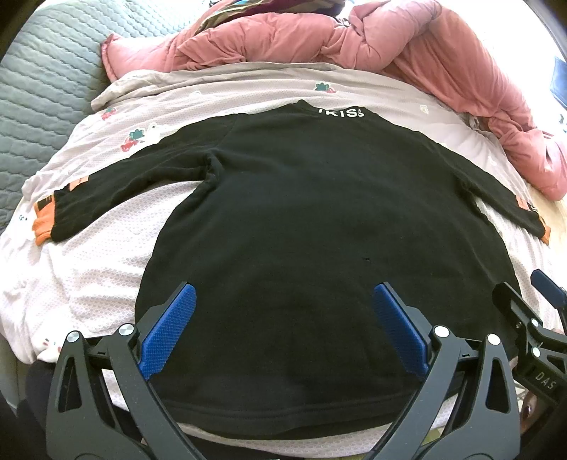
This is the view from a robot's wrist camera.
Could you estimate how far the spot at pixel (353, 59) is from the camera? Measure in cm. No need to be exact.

I'd estimate 45 centimeters.

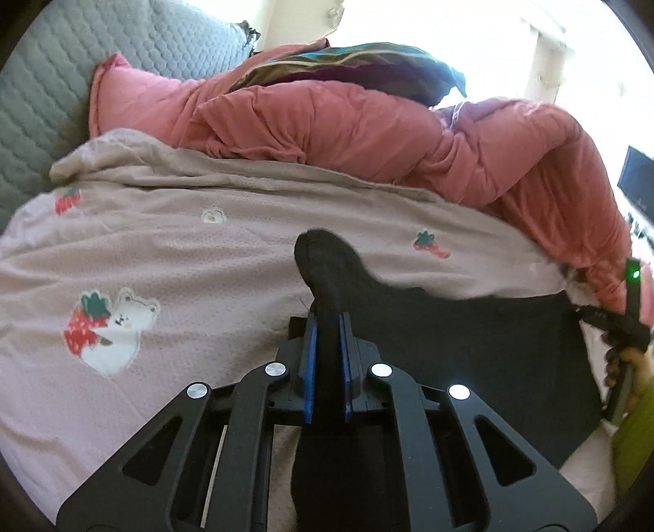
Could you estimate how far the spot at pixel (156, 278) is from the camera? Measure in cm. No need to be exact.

I'd estimate 19 centimeters.

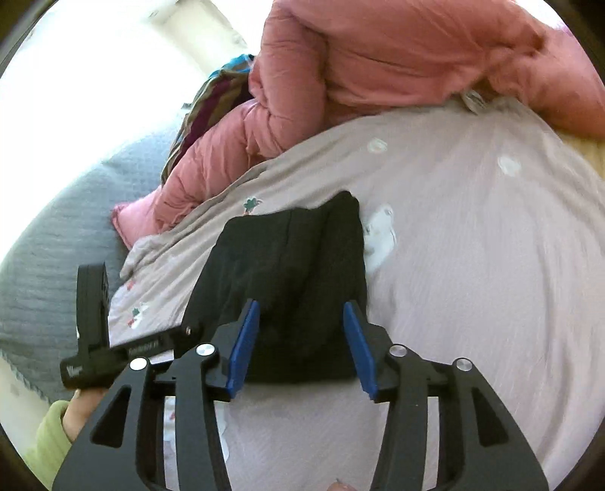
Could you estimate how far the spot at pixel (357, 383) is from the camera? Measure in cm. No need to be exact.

I'd estimate 15 centimeters.

